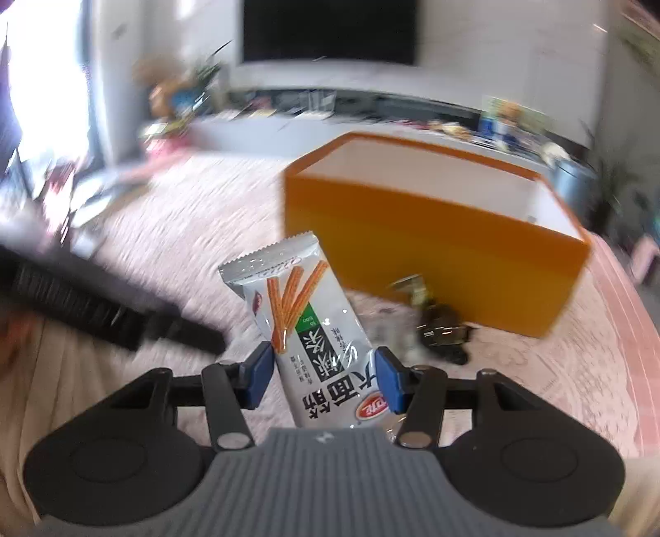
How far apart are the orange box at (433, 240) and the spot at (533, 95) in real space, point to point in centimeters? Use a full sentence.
The Euclidean distance from the orange box at (433, 240) to the spot at (533, 95) measures 187.3 centimeters.
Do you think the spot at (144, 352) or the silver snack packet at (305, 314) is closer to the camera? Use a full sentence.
Between the spot at (144, 352) and the silver snack packet at (305, 314), the one closer to the camera is the silver snack packet at (305, 314).
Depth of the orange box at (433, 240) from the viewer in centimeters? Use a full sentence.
The depth at the orange box at (433, 240) is 24.4 centimeters.
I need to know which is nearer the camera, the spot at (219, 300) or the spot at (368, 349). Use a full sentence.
The spot at (219, 300) and the spot at (368, 349) differ in depth, and the closer of them is the spot at (368, 349).
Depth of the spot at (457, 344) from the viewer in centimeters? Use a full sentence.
In this image, the depth of the spot at (457, 344) is roughly 23.4 centimeters.
